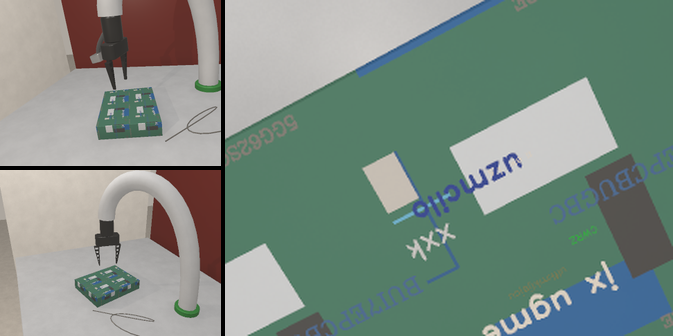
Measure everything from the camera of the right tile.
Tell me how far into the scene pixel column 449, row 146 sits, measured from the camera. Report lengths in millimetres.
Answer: Depth: 135 millimetres.
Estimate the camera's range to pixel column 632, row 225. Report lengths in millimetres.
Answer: 135 millimetres or so.
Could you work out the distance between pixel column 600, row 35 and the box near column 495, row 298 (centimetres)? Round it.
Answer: Roughly 7 centimetres in a straight line.
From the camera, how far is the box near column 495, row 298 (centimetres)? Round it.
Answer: Close to 14 centimetres.
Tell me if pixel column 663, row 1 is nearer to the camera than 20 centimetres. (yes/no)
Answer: Yes
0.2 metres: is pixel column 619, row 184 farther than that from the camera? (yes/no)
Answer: No
